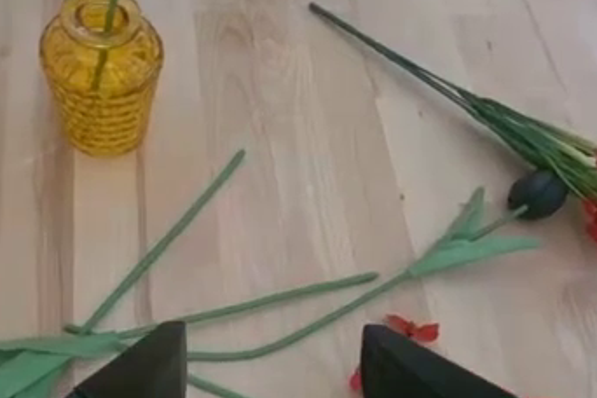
Give the straight-line distance between the green stem at pixel (199, 383) and the tool tip. Measure in meters. No need to be exact. Answer in JSON.
Answer: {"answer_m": 0.24}
Give the straight-line distance between the yellow vase and the tool tip. Measure in meters. No need to be exact. Answer in JSON.
Answer: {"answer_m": 0.25}
